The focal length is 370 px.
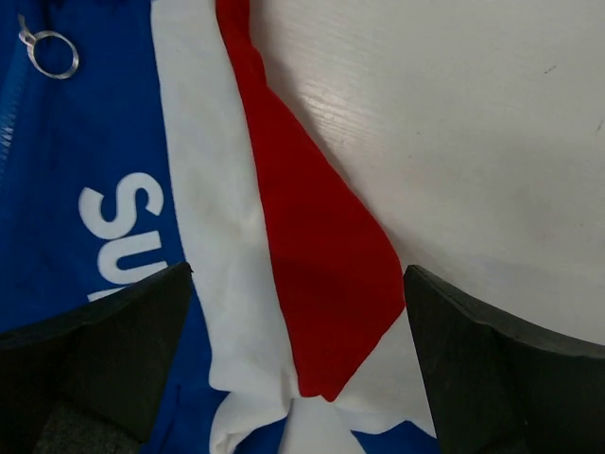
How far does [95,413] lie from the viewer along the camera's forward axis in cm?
8.4

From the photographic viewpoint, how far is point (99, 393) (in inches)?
3.36

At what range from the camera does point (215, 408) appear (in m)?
0.233

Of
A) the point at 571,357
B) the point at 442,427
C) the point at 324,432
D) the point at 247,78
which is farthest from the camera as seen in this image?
the point at 324,432

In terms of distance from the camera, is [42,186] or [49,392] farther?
[42,186]

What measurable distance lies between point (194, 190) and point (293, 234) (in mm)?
58

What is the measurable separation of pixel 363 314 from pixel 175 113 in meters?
0.149

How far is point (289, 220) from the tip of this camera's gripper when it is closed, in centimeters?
5.2

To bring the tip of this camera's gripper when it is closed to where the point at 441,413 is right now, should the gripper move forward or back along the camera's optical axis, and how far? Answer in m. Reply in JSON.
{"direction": "back", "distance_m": 0.043}

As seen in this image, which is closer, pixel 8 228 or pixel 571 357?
pixel 571 357

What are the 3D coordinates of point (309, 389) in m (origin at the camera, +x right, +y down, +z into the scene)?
(-0.001, 0.098, 0.220)

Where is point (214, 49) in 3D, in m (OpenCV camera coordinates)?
(-0.047, -0.084, 0.178)

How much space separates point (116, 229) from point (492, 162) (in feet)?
0.700

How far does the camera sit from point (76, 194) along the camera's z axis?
8.11 inches

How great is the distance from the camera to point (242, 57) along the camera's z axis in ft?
0.588

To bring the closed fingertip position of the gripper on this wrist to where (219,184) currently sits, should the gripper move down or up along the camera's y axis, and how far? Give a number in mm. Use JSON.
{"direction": "up", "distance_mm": 40}

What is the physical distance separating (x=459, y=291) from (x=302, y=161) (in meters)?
0.108

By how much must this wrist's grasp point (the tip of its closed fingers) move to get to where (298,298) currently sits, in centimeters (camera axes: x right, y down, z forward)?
(-0.1, 2.3, 6.0)

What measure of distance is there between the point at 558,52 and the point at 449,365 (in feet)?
0.579

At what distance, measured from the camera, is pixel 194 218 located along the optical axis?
7.93 inches

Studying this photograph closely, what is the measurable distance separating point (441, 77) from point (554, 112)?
0.198 ft

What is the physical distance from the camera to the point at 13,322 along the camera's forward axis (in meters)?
0.215

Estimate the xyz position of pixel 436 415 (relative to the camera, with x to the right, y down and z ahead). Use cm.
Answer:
(3.8, 5.8, 11.1)

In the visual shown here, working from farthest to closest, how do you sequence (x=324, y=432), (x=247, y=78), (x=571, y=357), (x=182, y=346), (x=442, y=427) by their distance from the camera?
1. (x=324, y=432)
2. (x=182, y=346)
3. (x=247, y=78)
4. (x=442, y=427)
5. (x=571, y=357)

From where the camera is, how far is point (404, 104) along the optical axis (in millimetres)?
206

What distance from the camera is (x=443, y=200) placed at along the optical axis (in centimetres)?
21.2

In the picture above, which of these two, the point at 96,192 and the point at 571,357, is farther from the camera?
the point at 96,192
